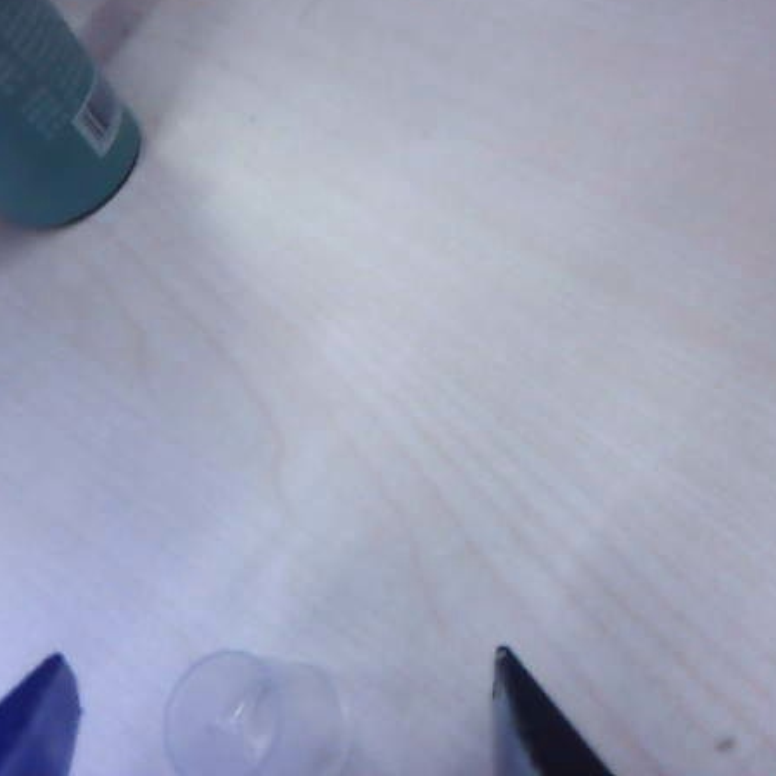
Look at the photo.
How far must the end effector travel sideways and vertically to aim directly at the lid located at (253, 714)? 1.2 centimetres to the left, then 4.7 centimetres down
how far is the sprayer located at (11, 94) off the gripper centerline, left or right? 7.2 centimetres to the left
After going 5 centimetres forward, am I still short of the lid located at (253, 714)? Yes or no? no
Given the gripper's current pointing direction, how far ahead of the fingertips is the sprayer located at (11, 94)? roughly 11.8 centimetres
In camera terms, does the TCP go up or down to point at the sprayer located at (11, 94)? up
